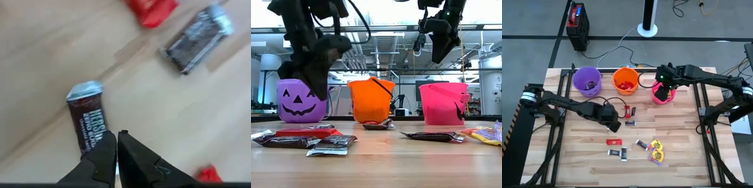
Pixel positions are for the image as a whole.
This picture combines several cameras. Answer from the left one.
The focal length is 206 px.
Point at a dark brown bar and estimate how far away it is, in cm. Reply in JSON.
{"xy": [86, 118], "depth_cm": 16.2}
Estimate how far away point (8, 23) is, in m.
0.153
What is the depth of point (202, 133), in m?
0.185
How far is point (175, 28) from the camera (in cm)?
17.5
